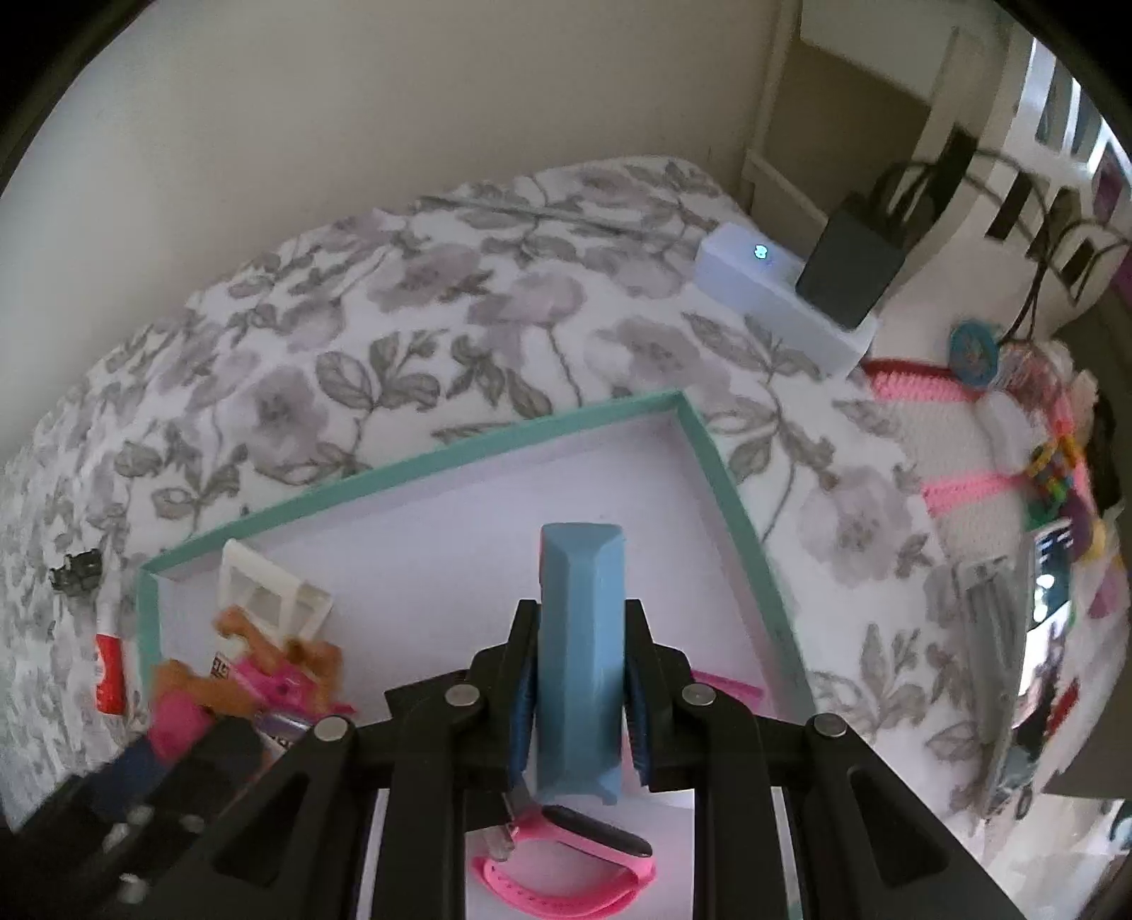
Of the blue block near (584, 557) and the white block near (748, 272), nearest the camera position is the blue block.
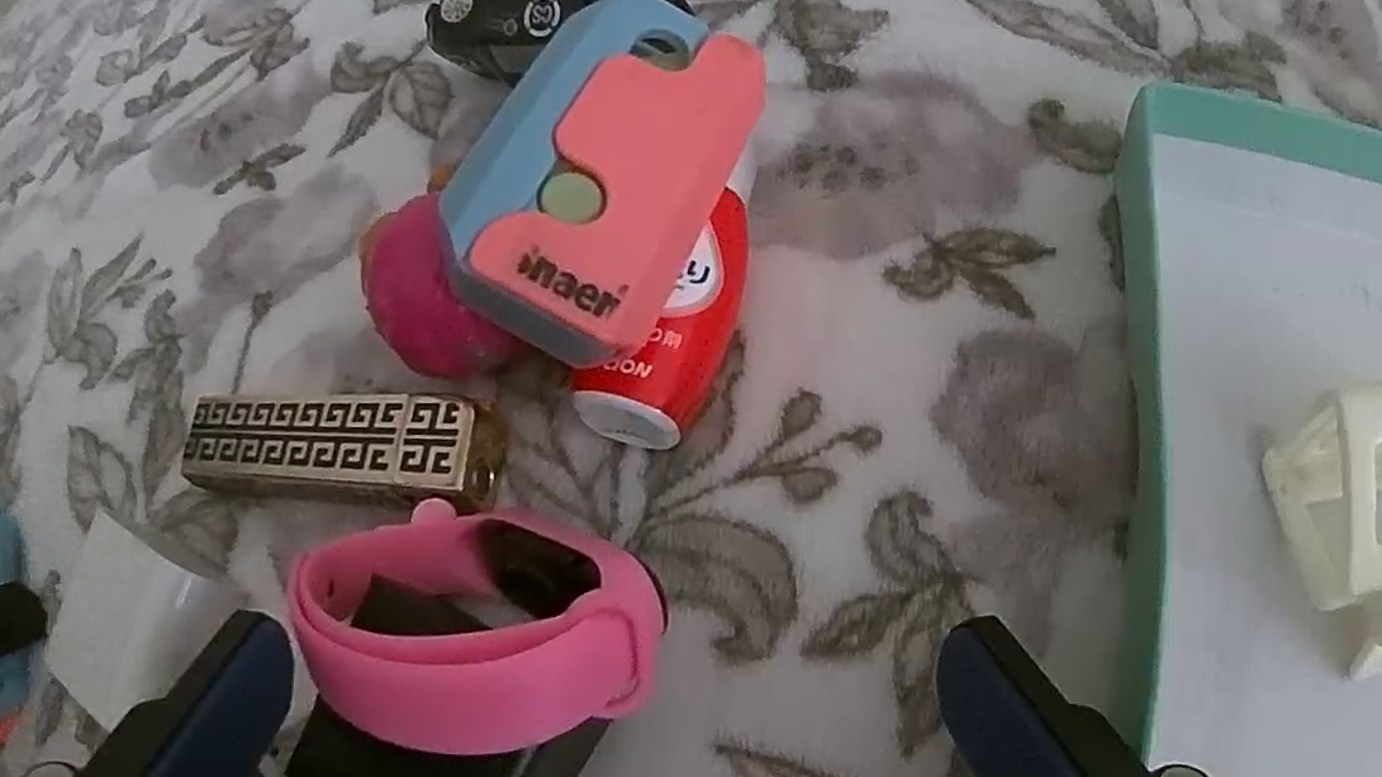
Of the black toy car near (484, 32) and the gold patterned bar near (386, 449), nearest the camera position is the gold patterned bar.
